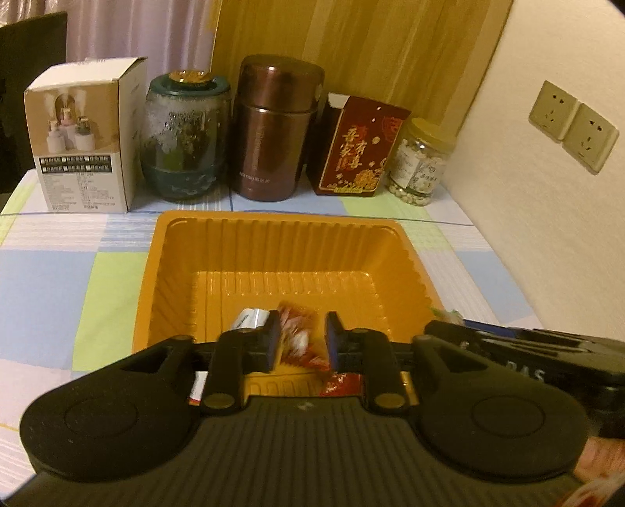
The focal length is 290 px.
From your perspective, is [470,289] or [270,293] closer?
[270,293]

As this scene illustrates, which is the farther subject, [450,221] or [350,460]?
[450,221]

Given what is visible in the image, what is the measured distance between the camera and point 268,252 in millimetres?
316

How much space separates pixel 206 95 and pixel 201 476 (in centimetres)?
34.5

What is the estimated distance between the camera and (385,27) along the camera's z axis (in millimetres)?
352

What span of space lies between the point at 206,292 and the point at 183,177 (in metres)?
0.155

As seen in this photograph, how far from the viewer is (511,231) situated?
1.461 feet

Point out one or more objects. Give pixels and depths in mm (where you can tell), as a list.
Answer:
- nut jar [420, 164]: 457 mm
- red box [359, 152]: 414 mm
- blurred red-wrapped candy [299, 334]: 267 mm
- silver-and-green packet [250, 318]: 260 mm
- green-lidded glass jar [184, 137]
- white box [82, 137]: 240 mm

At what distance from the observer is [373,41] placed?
0.369 metres

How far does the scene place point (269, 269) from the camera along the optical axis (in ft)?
1.076

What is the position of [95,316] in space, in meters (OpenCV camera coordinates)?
(-0.209, 0.070, 0.230)

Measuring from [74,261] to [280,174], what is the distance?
0.974 ft

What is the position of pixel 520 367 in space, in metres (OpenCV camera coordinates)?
(0.099, 0.055, 0.097)

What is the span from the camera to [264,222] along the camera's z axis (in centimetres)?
29.5

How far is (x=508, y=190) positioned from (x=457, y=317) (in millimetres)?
404

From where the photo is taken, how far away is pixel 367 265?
0.354 metres

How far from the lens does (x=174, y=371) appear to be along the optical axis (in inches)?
2.76

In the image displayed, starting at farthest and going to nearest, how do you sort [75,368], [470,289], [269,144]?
[470,289] → [269,144] → [75,368]
